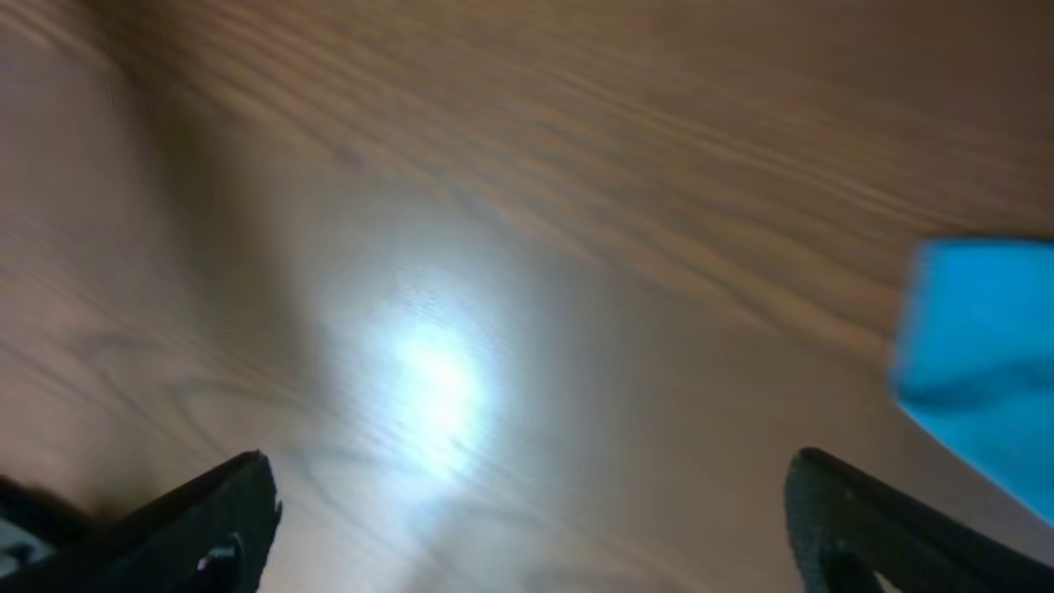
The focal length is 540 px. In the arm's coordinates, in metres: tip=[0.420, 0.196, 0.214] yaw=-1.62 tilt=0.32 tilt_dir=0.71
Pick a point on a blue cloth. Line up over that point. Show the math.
Blue cloth: pixel (975, 348)
Going straight down, the gripper lands at: (611, 281)
Error right in the image ≈ 0.183 m
Error up in the image ≈ -0.024 m
Image right, in the arm's axes = (cos(yaw), sin(yaw)) = (cos(-1.62), sin(-1.62)) = (-0.049, -0.999)
Image up, in the arm's axes = (-sin(yaw), cos(yaw)) = (0.999, -0.049)
Move = error right × image right + error up × image up = 0.183 × (-0.049, -0.999) + (-0.024) × (0.999, -0.049) = (-0.033, -0.182) m
New position = tip + move = (0.420, 0.196) + (-0.033, -0.182) = (0.387, 0.014) m
Length of the move = √((-0.033)² + (-0.182)²) = 0.185 m
Lined up before moving (within 0.02 m)? 0.185 ≥ 0.02, so no
